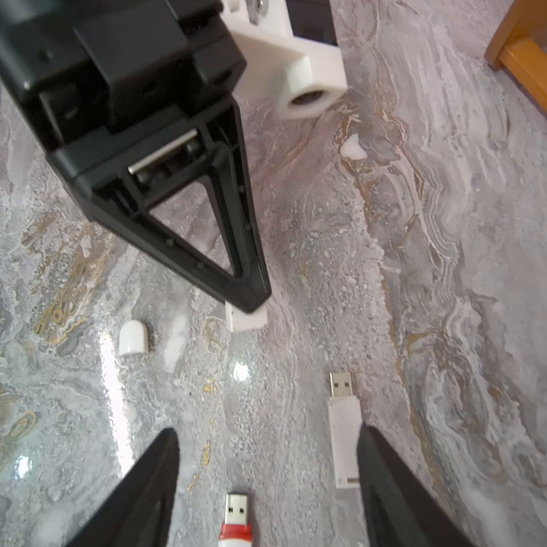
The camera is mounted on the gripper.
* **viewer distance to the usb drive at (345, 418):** 176 millimetres
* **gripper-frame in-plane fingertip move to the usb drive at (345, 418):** right 43 millimetres, down 62 millimetres
